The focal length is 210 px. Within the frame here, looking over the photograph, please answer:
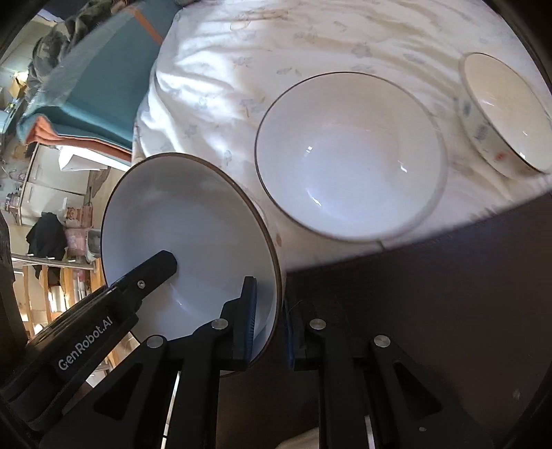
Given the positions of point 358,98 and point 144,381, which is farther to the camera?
point 358,98

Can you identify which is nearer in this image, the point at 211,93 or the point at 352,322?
the point at 352,322

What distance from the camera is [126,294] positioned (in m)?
0.099

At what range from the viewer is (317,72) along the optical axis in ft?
0.557

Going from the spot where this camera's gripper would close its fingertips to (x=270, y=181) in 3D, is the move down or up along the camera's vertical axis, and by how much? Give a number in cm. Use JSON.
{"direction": "up", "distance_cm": 6.4}

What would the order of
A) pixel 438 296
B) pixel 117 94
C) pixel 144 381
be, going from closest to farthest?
pixel 144 381 < pixel 438 296 < pixel 117 94

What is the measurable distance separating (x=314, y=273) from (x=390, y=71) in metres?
0.206

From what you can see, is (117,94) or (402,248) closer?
(402,248)

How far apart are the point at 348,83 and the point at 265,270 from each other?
134 mm

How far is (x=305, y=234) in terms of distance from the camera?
0.158 metres

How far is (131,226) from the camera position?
114 millimetres

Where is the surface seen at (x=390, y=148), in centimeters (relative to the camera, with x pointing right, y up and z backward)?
(9.6, 6.4, -13.8)

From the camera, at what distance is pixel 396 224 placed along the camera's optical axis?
8.9cm

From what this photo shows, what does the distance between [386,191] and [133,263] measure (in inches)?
7.25

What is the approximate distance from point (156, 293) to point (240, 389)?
0.400 feet

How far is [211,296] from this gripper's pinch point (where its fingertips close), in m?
0.040

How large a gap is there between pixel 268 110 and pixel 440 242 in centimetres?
14.9

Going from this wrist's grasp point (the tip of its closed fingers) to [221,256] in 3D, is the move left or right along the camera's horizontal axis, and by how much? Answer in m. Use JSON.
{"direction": "left", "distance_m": 0.029}

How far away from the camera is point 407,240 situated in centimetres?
12.6

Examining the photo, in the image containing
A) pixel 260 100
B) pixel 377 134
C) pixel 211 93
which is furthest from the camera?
pixel 211 93

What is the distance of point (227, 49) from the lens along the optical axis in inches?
8.68

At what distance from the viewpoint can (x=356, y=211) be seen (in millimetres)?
145

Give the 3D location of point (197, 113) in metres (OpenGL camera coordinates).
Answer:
(-0.089, 0.148, -0.230)

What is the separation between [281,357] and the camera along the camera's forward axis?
0.150 m

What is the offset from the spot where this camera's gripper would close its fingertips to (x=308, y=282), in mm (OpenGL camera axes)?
(29, -2, -23)

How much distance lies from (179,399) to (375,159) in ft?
0.587

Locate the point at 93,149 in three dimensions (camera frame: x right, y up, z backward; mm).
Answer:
(-271, 125, -231)
